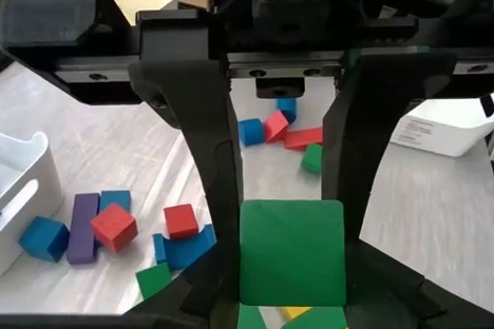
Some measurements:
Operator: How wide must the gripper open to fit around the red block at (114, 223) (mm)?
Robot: About 36 millimeters.
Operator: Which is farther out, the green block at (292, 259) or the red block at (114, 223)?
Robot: The red block.
